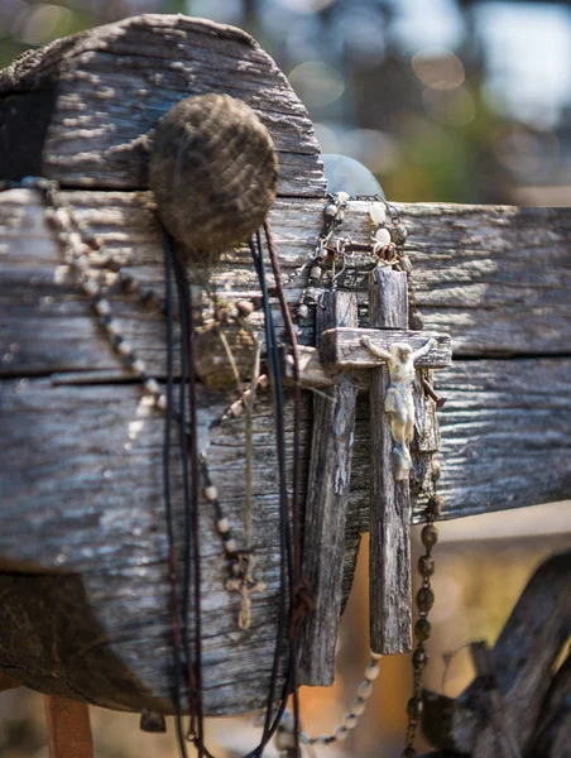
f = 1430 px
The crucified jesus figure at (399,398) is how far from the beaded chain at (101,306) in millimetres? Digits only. 105
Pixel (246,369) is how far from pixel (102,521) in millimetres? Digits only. 66
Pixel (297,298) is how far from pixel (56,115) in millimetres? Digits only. 101
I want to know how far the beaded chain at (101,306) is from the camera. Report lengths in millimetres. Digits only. 430
